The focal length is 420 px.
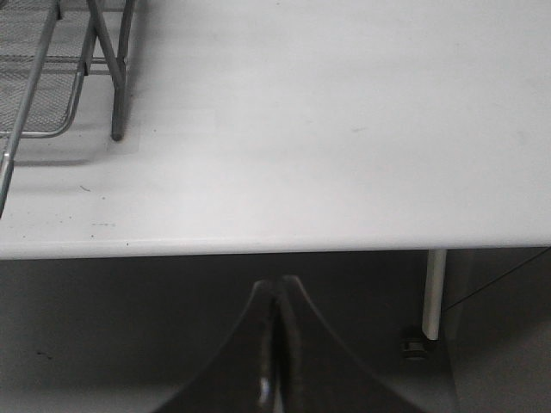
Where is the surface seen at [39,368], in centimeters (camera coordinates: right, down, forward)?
(-56.7, 41.8, 103.8)

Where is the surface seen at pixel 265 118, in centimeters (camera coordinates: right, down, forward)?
(-0.7, -8.2, 44.3)

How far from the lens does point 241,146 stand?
0.425 m

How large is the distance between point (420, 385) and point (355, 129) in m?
0.830

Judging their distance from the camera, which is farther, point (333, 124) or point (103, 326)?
point (103, 326)

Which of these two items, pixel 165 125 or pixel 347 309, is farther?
pixel 347 309

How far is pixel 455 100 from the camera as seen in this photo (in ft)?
1.522

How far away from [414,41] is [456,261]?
51.1cm

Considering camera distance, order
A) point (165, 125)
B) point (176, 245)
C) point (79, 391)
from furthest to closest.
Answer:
1. point (79, 391)
2. point (165, 125)
3. point (176, 245)

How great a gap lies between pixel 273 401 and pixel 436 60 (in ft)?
1.647

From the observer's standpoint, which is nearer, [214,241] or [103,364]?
[214,241]

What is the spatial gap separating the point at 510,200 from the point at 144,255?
1.139 ft

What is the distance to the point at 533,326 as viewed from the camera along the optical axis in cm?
61.5

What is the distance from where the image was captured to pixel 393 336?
108.0 centimetres

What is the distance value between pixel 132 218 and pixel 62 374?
855 mm

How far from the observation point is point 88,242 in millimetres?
374

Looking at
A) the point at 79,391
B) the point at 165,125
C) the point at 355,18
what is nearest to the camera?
the point at 165,125

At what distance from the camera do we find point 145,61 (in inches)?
18.60

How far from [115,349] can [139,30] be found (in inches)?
32.60

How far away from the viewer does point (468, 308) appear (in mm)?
826

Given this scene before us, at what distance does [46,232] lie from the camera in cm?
37.6

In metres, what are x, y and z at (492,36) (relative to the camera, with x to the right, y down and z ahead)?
(0.264, -0.192, 0.513)

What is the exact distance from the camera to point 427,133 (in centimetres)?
44.1
